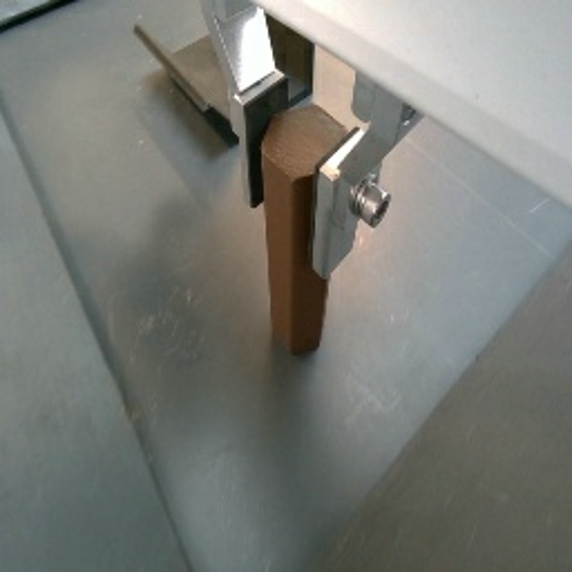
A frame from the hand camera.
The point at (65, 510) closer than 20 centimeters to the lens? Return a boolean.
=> True
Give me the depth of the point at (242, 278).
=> Depth: 23 centimeters.
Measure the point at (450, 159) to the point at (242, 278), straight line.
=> I'd say 17 centimeters.
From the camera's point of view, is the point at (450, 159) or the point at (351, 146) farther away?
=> The more distant is the point at (450, 159).
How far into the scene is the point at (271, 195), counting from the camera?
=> Looks like 13 centimeters.
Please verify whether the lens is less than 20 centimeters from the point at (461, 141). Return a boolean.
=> False
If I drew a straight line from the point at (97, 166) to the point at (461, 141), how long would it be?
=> 29 centimeters or so.
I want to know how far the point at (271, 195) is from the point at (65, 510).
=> roughly 12 centimeters
